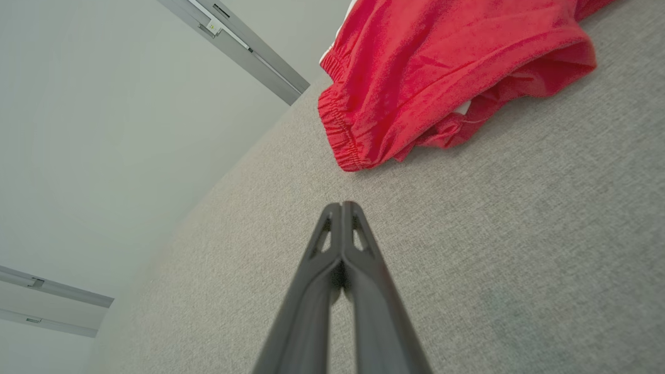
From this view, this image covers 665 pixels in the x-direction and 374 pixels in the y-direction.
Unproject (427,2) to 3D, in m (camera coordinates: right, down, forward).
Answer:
(0.047, -0.090, 0.151)

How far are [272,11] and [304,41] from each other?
85 mm

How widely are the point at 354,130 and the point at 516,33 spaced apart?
3.64 inches

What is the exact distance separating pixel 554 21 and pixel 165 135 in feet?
2.356

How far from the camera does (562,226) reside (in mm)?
132

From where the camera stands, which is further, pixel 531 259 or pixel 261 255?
pixel 261 255

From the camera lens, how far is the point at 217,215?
1.250ft

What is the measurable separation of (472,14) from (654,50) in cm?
8.4

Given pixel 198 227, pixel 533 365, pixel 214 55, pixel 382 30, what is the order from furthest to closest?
pixel 214 55 → pixel 198 227 → pixel 382 30 → pixel 533 365

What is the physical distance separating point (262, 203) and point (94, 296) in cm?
90.8

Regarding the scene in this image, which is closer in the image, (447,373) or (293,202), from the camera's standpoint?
(447,373)

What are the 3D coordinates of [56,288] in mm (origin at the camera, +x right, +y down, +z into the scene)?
(-767, 281, 833)

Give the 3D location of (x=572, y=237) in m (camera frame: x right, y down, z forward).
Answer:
(0.100, 0.021, 0.128)

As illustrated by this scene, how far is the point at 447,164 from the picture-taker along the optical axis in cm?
18.6

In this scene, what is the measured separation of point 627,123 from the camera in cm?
13.0

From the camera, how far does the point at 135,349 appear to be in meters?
0.364

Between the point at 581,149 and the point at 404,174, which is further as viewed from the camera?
the point at 404,174

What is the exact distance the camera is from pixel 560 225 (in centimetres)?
13.3

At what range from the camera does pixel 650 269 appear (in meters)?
0.107

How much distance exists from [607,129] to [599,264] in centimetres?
6.1

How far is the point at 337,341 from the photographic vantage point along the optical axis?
180mm

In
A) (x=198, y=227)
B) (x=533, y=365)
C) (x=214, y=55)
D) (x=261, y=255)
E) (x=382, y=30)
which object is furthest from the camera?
(x=214, y=55)

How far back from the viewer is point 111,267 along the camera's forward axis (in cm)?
85.1
